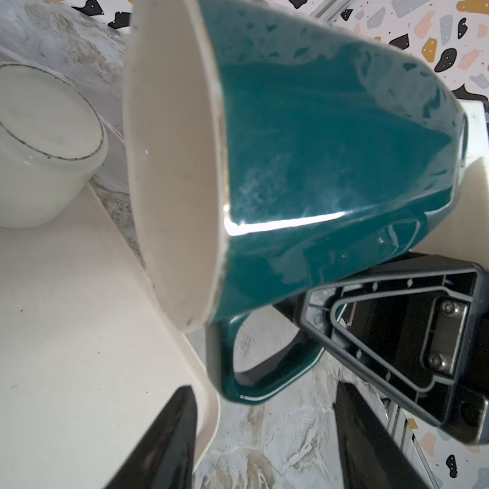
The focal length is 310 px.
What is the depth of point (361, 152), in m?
0.07
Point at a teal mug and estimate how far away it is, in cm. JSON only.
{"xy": [296, 133], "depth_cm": 5.7}
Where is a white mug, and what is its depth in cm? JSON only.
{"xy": [22, 137], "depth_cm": 18.0}
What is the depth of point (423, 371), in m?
0.13
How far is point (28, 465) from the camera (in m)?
0.18
